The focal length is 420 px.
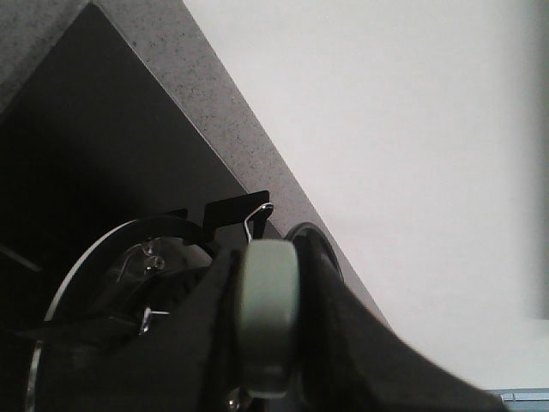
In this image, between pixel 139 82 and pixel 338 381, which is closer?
pixel 338 381

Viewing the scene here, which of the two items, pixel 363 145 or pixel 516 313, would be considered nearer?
pixel 363 145

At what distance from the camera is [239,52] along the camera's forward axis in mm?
382

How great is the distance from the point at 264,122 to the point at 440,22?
0.19m

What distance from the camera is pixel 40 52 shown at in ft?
0.71

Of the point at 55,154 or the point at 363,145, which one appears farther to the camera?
the point at 363,145

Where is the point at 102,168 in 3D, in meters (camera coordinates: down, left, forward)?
(-0.010, 0.096, 0.236)

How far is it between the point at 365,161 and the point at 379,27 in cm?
16.2

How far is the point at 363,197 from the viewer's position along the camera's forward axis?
0.52 m

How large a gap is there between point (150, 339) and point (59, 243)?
0.503ft

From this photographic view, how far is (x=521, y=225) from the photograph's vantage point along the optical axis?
514 millimetres

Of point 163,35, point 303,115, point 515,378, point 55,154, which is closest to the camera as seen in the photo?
point 55,154

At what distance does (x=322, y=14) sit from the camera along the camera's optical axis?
342 mm

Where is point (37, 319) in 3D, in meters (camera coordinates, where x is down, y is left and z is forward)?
(0.058, 0.103, 0.184)

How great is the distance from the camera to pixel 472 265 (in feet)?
1.97

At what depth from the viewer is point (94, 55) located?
249 millimetres

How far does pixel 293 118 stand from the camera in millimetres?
433

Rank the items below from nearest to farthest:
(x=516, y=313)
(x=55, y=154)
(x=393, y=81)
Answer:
(x=55, y=154) < (x=393, y=81) < (x=516, y=313)

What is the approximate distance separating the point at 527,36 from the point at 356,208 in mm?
269

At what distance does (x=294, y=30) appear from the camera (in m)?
0.36

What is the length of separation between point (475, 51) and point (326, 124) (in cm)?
14.9

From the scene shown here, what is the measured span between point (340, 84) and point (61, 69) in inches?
9.55

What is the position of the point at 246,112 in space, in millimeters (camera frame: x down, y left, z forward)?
(-75, 29, 420)
